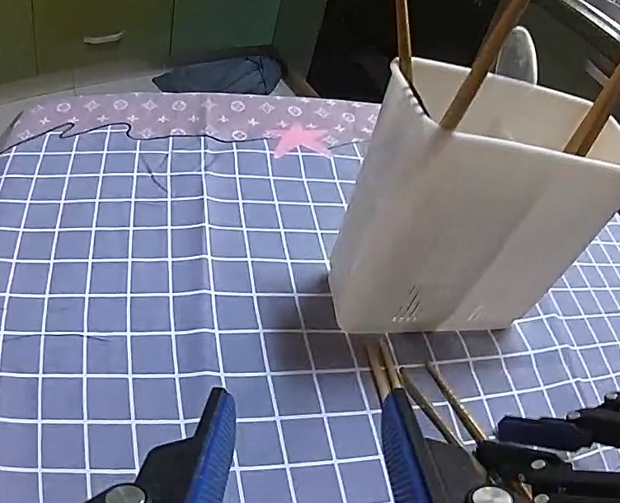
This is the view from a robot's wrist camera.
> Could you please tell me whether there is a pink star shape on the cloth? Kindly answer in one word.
Yes
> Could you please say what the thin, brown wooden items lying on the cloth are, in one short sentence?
They appear to be chopsticks.
> Quick one: depth of the chopsticks at pixel 389,361, in cm?
approximately 29.8 cm
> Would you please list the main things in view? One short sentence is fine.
In view are a white utensil holder, several chopsticks, a checked tablecloth, cabinets in the background and the gripper's fingers.
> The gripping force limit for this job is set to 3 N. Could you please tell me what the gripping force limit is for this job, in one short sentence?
The gripping force limit is 3 N.
